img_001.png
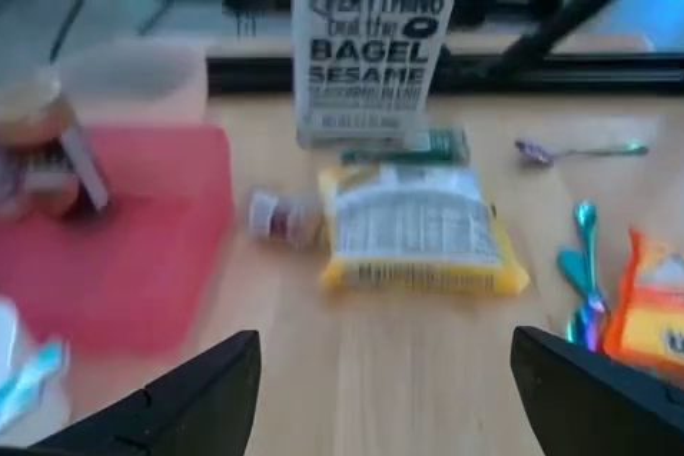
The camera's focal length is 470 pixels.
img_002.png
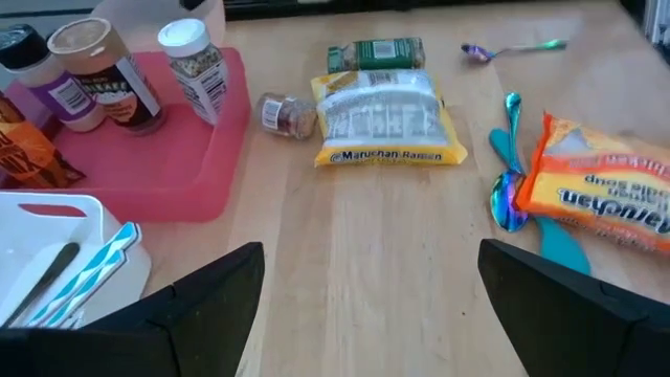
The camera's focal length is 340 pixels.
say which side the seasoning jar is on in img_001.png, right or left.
Left.
